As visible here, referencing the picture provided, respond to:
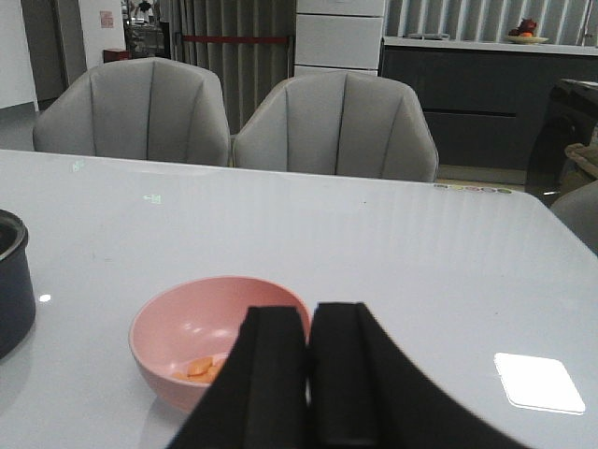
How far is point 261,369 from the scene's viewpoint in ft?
0.28

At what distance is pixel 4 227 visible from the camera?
441 millimetres

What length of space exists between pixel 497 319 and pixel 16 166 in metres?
0.86

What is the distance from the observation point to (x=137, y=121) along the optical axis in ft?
3.97

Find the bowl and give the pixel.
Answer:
(187, 336)

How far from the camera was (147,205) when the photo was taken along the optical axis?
717 mm

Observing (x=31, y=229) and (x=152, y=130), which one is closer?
(x=31, y=229)

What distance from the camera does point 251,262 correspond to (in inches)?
22.19

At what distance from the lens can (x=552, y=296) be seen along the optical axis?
526 mm

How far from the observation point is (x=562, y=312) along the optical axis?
1.625 ft

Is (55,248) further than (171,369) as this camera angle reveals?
Yes

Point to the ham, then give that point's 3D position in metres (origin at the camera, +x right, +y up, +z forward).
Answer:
(201,369), at (-0.083, -0.126, 0.376)

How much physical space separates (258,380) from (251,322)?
0.02 meters

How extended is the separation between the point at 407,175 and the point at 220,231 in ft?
1.88

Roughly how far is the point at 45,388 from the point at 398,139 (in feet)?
2.97

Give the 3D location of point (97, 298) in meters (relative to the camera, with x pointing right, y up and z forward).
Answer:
(-0.212, -0.087, 0.477)

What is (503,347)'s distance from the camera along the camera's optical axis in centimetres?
43.7

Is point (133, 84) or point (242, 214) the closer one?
point (242, 214)

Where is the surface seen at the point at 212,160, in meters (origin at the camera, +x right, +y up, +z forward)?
(-0.218, 0.131, 1.110)
